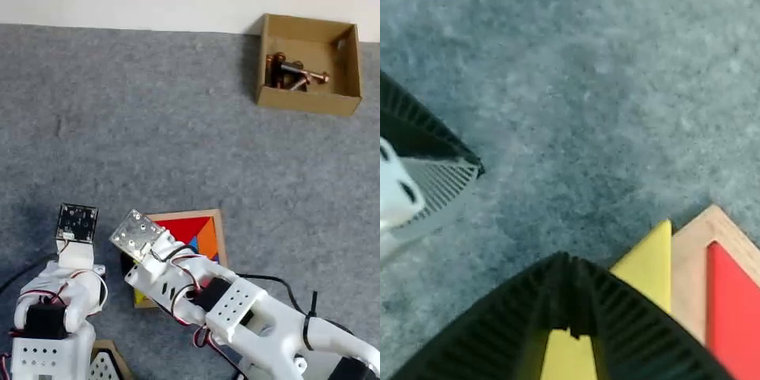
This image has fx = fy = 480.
In this image, the depth of the yellow triangle seen at [646, 262] is roughly 14.1 centimeters.
From the camera's viewpoint, the farther of the spot at [659, 271] and the spot at [548, 286] is the spot at [659, 271].
Relative to the camera, the spot at [385, 55] sits at a depth of 19.7 centimeters.
The spot at [455, 152] has a depth from the camera of 14.6 centimeters.
The z-distance from the camera to the spot at [476, 137] is 18.4 centimeters.
Between the spot at [552, 196] and the spot at [459, 17], the one that lies farther from the camera is the spot at [459, 17].
The straight-line distance between the spot at [552, 196] and the yellow triangle seen at [646, 262] is 4.9 centimeters.
